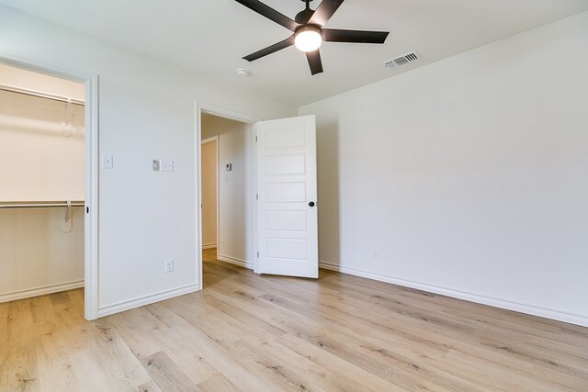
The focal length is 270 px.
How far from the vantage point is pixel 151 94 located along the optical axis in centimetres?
262

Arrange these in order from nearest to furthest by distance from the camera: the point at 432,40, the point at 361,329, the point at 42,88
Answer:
the point at 361,329
the point at 432,40
the point at 42,88

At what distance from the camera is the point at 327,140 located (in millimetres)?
3771

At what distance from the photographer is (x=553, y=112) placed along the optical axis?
7.25ft

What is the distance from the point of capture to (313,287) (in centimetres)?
302

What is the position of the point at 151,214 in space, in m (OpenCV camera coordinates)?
(-1.38, 0.18, 2.61)

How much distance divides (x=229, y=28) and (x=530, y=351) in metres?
3.20

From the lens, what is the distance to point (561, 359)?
1.67m

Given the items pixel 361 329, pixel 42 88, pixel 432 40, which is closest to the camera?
pixel 361 329

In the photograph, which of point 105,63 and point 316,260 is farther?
point 316,260

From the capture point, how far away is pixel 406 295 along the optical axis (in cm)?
277

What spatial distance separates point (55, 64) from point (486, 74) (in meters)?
3.68

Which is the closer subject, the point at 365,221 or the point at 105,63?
the point at 105,63

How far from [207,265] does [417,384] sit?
10.6 feet

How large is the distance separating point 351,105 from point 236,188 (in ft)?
6.64

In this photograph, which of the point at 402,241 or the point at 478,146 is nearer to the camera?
the point at 478,146

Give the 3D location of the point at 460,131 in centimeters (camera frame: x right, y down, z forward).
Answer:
(164, -63, 266)

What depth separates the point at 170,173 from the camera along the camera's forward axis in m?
2.75

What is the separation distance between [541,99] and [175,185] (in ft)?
11.2

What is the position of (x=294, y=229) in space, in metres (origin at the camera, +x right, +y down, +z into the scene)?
(0.01, 0.43, 3.40)

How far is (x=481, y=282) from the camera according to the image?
8.30 feet

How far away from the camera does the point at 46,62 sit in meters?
2.08

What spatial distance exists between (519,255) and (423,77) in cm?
196
